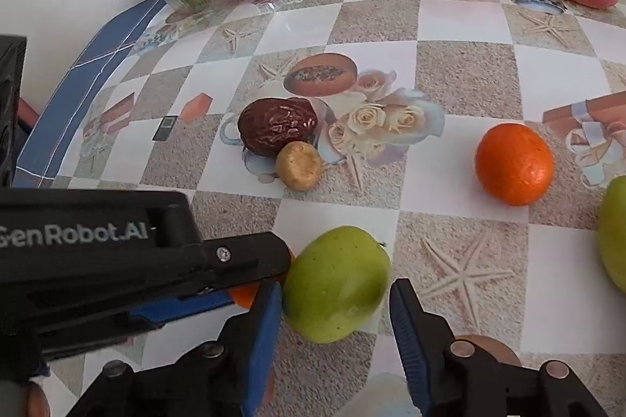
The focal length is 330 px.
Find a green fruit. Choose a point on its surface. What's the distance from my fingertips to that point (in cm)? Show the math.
Where the fingertips would meet: at (335, 294), depth ≈ 12.9 cm
Green fruit: at (335, 283), depth ≈ 11.1 cm
Ahead = object depth − fingertip depth = 11.1 − 12.9 = -1.8 cm
Right of the fingertips ≈ 0.0 cm
Down from the fingertips ≈ -0.9 cm
Total distance = √(ahead² + right² + down²) = √((-1.8)² + 0.0² + (-0.9)²) = 2.0 cm
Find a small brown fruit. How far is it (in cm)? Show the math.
Pixel: (298, 165)
Edges: (282, 149), (316, 183)
Span in pixels = √((316 − 282)² + (183 − 149)²) = 48 px
Real span ≈ 2.5 cm
Distance = focal length × real span ÷ span in pixels = 330 × 2.5 ÷ 48 = 17.2 cm
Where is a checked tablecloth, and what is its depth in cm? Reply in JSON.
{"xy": [468, 77], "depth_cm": 17.7}
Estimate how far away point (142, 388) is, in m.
0.063
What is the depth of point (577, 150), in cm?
14.2
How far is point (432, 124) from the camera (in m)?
0.173
